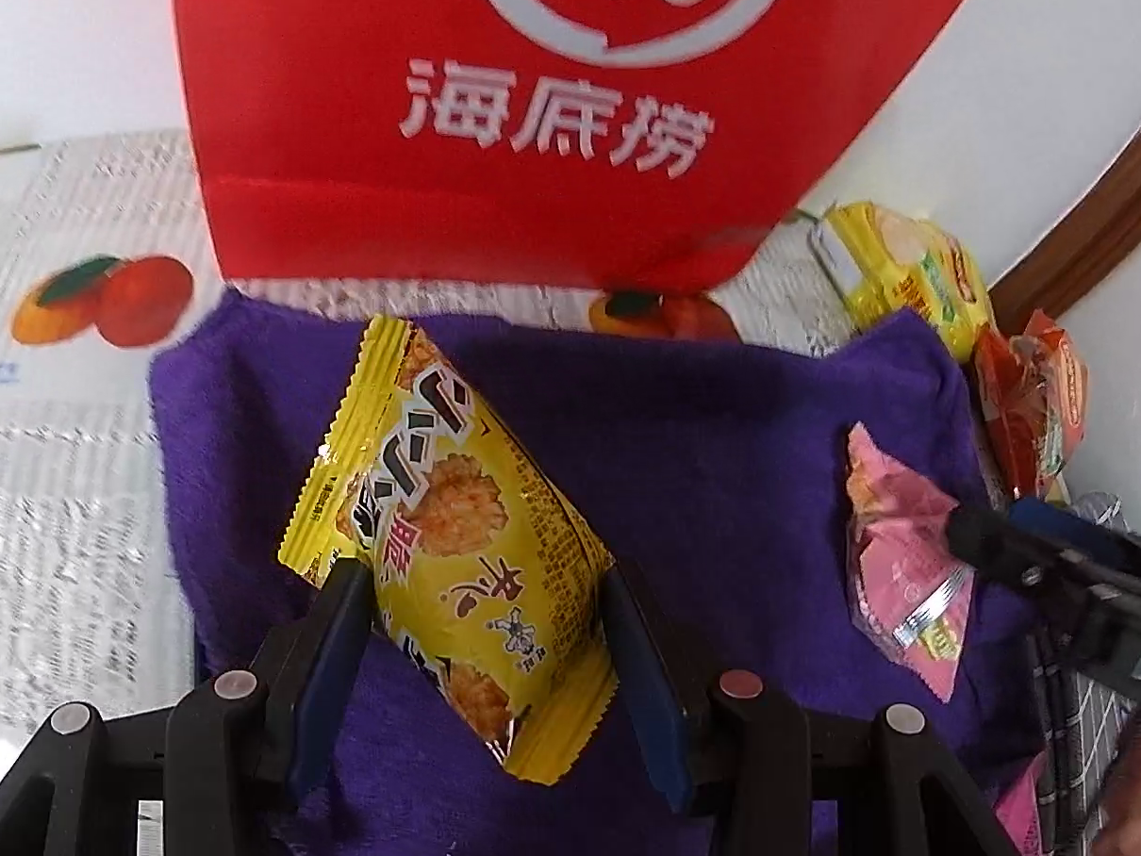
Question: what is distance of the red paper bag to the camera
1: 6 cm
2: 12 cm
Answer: 2

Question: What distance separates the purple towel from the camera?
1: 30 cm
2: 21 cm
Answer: 2

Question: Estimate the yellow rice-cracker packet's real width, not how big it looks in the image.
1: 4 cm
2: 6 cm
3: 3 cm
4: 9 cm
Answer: 1

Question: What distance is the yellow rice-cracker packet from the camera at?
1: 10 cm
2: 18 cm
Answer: 1

